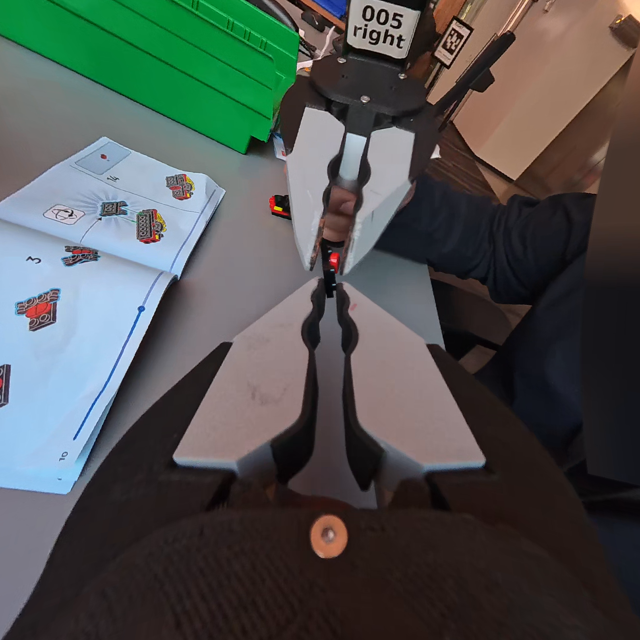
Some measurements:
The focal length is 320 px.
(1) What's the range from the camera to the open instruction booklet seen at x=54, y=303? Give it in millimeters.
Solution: 155 millimeters
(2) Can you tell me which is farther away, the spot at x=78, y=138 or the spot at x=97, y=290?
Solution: The spot at x=78, y=138
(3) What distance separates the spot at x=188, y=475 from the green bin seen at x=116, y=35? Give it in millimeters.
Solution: 401 millimeters
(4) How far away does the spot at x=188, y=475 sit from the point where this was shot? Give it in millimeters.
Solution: 64 millimeters
